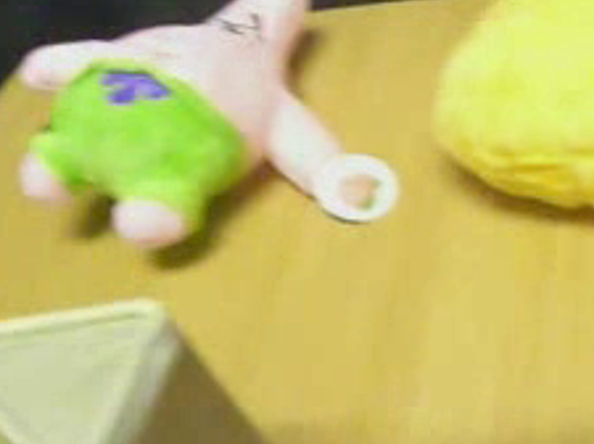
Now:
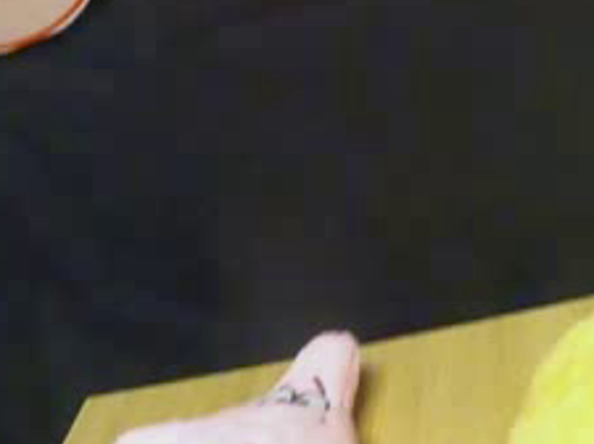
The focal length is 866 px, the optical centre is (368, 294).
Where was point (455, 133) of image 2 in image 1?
out of view
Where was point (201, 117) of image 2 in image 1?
out of view
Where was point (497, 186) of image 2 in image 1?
out of view
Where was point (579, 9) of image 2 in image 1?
out of view
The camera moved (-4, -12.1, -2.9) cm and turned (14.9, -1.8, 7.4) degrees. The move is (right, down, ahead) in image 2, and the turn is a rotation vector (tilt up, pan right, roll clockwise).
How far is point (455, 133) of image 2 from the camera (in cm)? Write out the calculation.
Match in image 1: out of view, so can't triangulate
Depth by eye ~ 73.8 cm
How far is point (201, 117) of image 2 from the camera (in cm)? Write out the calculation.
Match in image 1: out of view, so can't triangulate
Depth by eye ~ 77.6 cm
